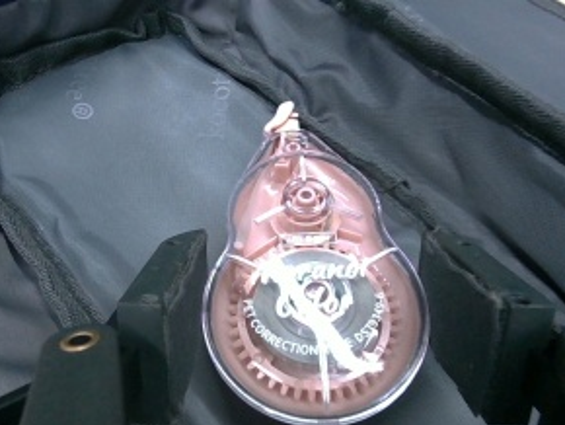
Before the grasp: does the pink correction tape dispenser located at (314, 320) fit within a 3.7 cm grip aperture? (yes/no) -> no
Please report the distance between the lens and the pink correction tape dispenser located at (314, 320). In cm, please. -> Estimated at 8.4 cm.
